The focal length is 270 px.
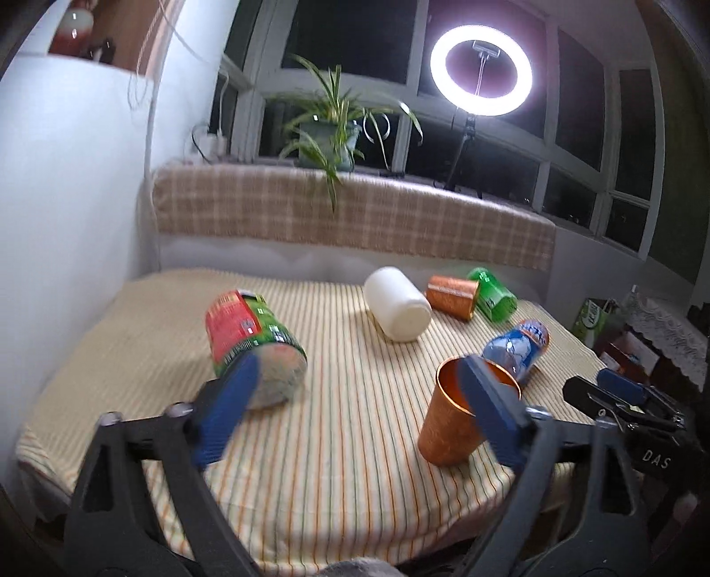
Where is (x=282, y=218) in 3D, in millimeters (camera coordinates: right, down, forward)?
(-135, -115, 482)

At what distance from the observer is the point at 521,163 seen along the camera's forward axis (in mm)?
1253

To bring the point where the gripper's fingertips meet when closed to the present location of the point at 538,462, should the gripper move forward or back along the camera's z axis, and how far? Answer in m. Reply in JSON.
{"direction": "back", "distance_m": 0.083}

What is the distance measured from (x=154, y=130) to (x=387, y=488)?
0.675 metres

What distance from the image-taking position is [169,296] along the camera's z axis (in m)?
0.360

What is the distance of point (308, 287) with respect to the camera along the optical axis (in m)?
0.471

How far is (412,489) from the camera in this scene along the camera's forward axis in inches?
6.64

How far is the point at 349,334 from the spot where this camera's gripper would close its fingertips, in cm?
23.7

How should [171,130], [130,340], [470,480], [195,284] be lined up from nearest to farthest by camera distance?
1. [470,480]
2. [130,340]
3. [195,284]
4. [171,130]

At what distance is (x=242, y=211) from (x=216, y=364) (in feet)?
1.132

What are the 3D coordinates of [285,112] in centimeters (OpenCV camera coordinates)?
(-32.5, -78.0, 106.6)

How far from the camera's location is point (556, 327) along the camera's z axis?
452mm

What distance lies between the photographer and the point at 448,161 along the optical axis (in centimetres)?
122.4

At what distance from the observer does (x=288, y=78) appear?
37.27 inches

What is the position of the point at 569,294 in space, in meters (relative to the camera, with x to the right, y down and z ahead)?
(0.663, 0.043, 0.656)

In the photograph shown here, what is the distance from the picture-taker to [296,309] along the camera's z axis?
1.317ft

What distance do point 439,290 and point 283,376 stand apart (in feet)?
1.011

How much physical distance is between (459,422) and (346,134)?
1.455 feet

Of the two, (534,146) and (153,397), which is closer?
(153,397)

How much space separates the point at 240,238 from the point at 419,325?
36.5 centimetres

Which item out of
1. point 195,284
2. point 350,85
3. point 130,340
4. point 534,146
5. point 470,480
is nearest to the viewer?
point 470,480

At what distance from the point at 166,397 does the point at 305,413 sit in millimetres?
141

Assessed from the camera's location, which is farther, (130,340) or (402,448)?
(130,340)

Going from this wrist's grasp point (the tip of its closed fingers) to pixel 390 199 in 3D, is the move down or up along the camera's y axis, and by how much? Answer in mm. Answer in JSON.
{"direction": "up", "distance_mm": 186}

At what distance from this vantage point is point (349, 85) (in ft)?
3.284

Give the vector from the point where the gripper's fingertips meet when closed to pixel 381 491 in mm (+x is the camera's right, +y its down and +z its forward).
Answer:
(20, 129, 35)
